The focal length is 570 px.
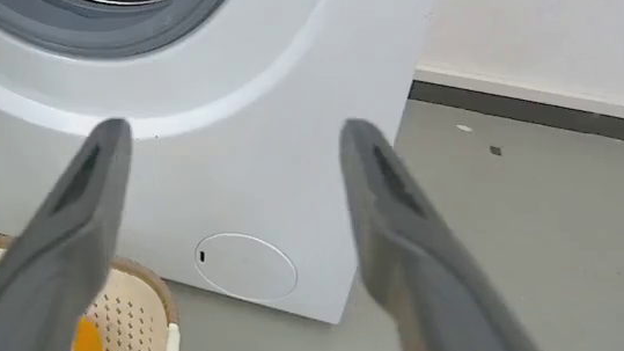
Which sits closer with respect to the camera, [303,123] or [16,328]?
[16,328]

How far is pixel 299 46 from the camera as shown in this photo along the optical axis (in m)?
0.447

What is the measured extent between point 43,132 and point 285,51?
27.1 cm

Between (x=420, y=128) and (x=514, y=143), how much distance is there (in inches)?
6.12

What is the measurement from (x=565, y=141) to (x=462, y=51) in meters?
0.233

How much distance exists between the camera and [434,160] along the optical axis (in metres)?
0.958

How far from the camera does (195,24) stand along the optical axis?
0.454m

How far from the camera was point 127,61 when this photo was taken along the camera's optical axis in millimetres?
493

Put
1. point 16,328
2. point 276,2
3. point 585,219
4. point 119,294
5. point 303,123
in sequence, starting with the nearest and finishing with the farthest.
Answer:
point 16,328
point 276,2
point 303,123
point 119,294
point 585,219

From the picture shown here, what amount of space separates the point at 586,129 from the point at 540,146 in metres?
0.100

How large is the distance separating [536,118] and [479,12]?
0.226 m

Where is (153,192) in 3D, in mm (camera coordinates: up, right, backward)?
(-19, -163, -576)

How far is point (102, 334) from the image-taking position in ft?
1.927

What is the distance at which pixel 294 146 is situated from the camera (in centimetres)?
50.5

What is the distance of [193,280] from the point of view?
0.664m

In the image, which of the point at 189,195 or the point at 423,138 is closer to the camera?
the point at 189,195

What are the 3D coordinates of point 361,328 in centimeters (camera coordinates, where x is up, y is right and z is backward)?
(-17.8, 5.5, -71.2)

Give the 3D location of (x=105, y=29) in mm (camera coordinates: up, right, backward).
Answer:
(129, -183, -476)

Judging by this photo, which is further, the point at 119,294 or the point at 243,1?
the point at 119,294

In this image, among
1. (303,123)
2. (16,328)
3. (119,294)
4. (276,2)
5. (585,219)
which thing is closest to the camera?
(16,328)

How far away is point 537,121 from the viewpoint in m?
1.051

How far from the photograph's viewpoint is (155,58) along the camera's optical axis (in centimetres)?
48.5
